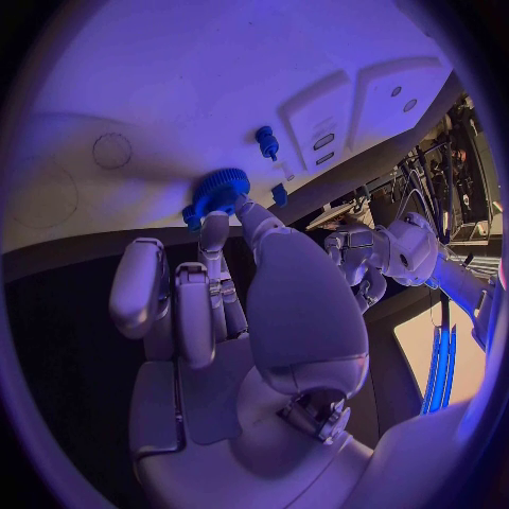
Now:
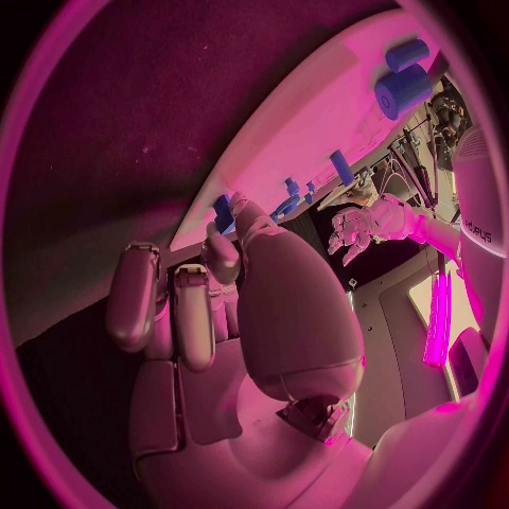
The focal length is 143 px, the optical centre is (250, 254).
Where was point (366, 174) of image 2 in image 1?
[363, 199]
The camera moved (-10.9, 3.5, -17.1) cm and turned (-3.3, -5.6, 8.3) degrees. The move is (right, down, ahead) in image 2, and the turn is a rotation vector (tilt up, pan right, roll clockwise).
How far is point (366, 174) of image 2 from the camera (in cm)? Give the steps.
Same point in image 1: (363, 199)
Lens distortion: too large to triangulate
Estimated depth: about 106.8 cm
